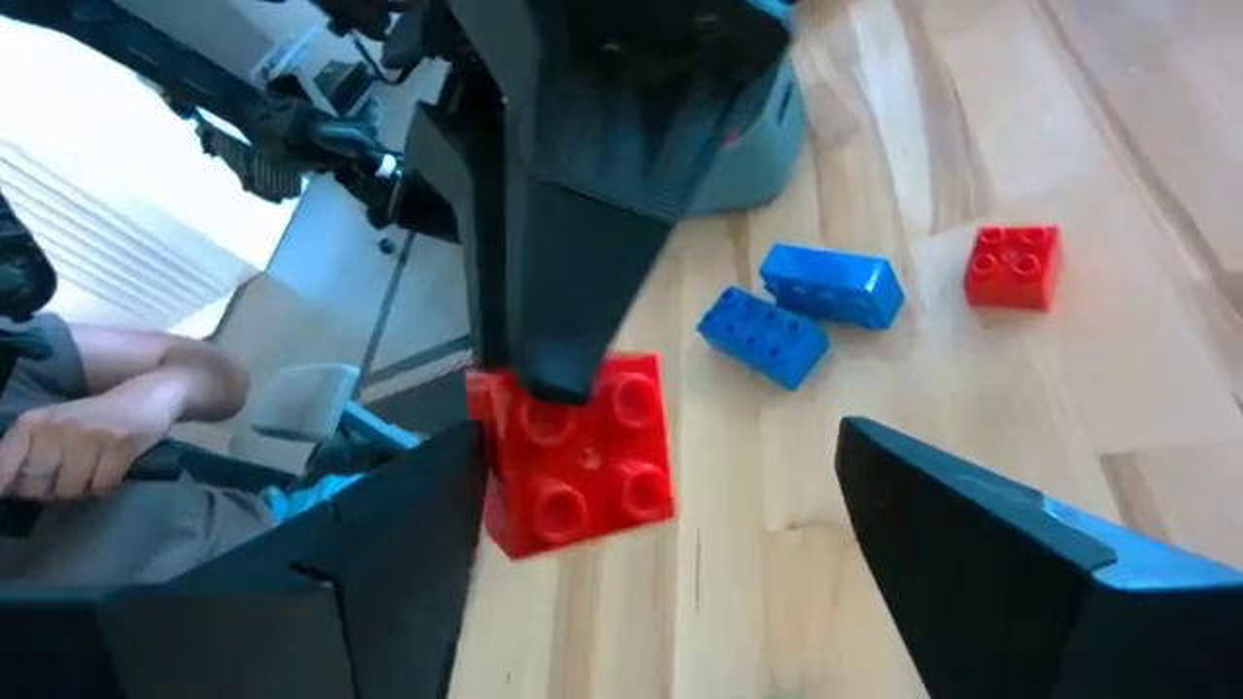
Suppose the image is rotated so its right edge becomes the top edge. Would the blue block at pixel 766,336 be below or above the red block at pixel 579,484? Answer: above
To keep the red block at pixel 579,484 from colliding with the blue block at pixel 766,336, which sideways direction in the image should it not be moved, left or right? Answer: right
With fake shallow focus locked on the nearest part of the scene, which of the red block at pixel 579,484 or the blue block at pixel 766,336 would look softer? Answer: the blue block
If paint floods the photo upward from the bottom, does the red block at pixel 579,484 stay clear of it longer than the blue block at pixel 766,336? Answer: no
In a Cartesian frame with y pointing up over the image, would subtracting the y of the blue block at pixel 766,336 from the y of the red block at pixel 579,484 give a negative or positive number? Answer: negative
Pulled directly away from the camera, would the blue block at pixel 766,336 lead the way ahead of the red block at pixel 579,484? Answer: yes
